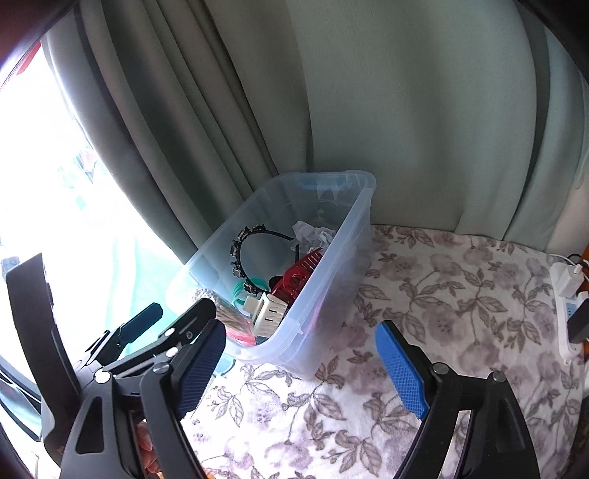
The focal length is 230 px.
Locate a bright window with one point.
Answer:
(55, 184)

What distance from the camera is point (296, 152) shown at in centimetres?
38.2

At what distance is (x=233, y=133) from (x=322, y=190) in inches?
7.54

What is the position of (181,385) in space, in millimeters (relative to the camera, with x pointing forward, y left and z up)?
(67, 43, -50)

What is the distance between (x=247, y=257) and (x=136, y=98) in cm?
32.3

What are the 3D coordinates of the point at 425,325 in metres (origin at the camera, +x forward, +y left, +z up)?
(0.279, -0.189, -0.105)

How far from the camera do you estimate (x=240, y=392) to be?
294mm

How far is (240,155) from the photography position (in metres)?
0.380

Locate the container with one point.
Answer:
[331,236]

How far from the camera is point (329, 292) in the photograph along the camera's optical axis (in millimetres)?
248

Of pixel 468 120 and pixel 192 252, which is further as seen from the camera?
pixel 192 252

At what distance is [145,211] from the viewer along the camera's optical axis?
27.1cm

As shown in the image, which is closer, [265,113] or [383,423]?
[383,423]

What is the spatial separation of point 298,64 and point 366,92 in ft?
0.364

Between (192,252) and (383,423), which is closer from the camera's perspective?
(383,423)

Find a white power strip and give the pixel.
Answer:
(567, 295)

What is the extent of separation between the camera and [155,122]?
0.811 ft

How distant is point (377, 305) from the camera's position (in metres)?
0.332

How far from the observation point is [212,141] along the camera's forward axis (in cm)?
33.4

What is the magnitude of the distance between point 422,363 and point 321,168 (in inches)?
14.81
